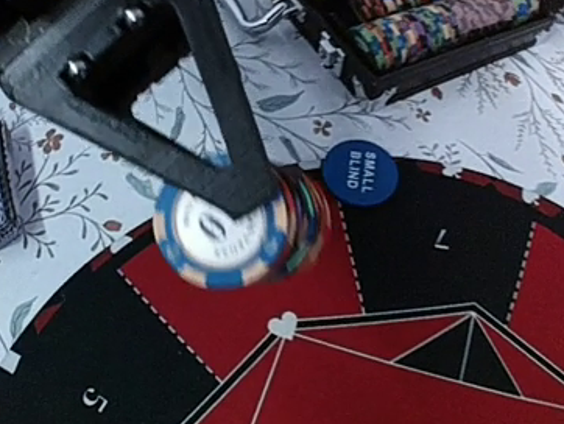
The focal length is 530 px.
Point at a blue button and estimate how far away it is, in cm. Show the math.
Position in the image: (360, 170)
Edge pixels: (323, 173), (398, 173)
Span in pixels = 398 - 323 = 75 px
Physical span ≈ 4.8 cm
Distance from the camera = focal length * physical span / span in pixels = 530 * 4.8 / 75 = 33.9 cm
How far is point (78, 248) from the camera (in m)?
0.309
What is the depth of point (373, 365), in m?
0.269
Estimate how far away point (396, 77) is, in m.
0.335
